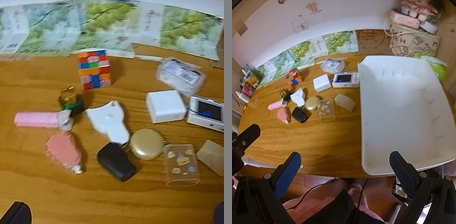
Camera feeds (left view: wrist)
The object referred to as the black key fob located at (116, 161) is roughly 5.9 cm long.
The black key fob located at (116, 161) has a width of 3.8 cm.
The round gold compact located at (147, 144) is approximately 5.2 cm in width.
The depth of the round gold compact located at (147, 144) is 33.2 cm.
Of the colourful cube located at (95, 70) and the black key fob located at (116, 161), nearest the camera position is the black key fob.
